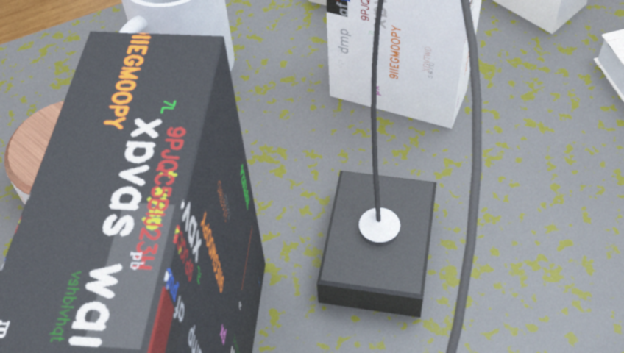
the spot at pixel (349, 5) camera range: 50.3 centimetres
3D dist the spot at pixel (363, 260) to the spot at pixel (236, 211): 10.6 centimetres
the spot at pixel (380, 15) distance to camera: 41.7 centimetres
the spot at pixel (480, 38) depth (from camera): 61.0 centimetres
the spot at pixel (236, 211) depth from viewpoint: 39.1 centimetres
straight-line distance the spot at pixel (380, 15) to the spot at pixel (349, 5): 9.0 centimetres
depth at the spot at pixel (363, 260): 46.6 centimetres
